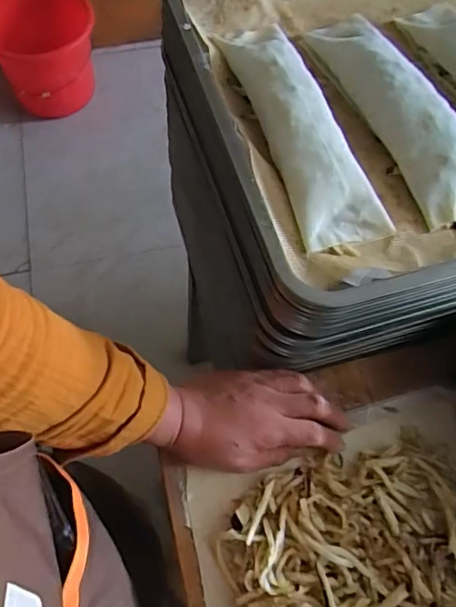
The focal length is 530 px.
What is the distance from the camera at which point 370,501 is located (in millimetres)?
470

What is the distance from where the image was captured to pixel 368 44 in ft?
1.64

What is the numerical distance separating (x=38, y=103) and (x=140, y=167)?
38.4 centimetres

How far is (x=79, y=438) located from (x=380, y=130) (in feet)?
1.22

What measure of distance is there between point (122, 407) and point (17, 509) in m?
0.18

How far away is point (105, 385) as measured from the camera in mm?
390

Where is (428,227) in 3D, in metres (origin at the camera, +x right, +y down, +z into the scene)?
(0.173, -0.066, 0.456)

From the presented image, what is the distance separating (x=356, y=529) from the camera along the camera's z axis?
0.46m

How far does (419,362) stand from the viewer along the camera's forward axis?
1.728 ft

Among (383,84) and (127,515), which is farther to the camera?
(127,515)

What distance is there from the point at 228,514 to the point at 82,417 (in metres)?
0.17

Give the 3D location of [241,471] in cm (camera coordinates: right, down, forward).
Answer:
(1.1, 14.4, 47.0)

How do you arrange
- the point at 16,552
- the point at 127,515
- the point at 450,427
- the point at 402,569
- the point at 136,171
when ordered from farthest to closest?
the point at 136,171 > the point at 127,515 > the point at 450,427 > the point at 402,569 > the point at 16,552

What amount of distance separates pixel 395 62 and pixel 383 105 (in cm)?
4.7

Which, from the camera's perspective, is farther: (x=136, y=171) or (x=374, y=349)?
(x=136, y=171)

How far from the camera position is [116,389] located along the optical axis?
39.6 cm

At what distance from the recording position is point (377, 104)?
0.48 meters

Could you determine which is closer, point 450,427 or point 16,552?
point 16,552

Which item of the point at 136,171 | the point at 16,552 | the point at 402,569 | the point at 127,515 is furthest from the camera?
the point at 136,171

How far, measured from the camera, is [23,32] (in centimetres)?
137.3

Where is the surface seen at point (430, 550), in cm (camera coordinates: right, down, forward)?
(16.6, 20.2, 45.8)

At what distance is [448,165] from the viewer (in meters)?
0.45

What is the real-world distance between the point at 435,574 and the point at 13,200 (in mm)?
1552
